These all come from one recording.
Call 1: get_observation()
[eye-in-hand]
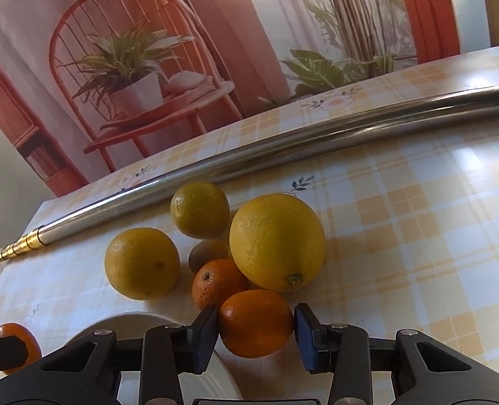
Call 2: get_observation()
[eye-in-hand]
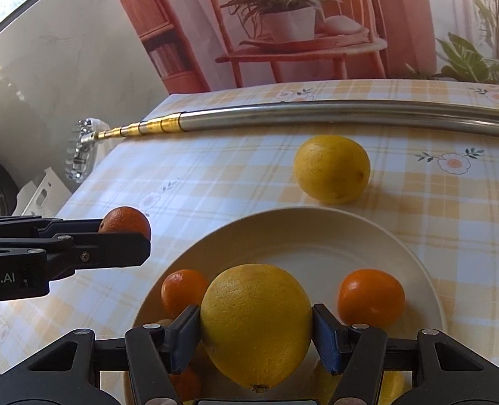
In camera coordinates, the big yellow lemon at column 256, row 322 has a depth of 11.3 cm.
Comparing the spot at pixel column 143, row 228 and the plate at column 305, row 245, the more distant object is the plate at column 305, row 245.
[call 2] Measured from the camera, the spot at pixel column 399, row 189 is 24.8 cm away.
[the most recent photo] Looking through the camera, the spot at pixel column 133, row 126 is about 51.8 cm away.
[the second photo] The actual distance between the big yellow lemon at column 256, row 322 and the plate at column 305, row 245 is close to 12.2 cm.
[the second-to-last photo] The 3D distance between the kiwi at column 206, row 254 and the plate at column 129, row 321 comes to 7.2 cm.
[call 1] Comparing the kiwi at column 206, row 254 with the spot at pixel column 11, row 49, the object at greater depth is the spot at pixel column 11, row 49.
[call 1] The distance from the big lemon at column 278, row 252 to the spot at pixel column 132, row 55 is 65.0 cm.
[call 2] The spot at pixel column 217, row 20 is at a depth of 75.9 cm.
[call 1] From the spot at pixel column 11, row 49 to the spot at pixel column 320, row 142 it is 84.7 cm.
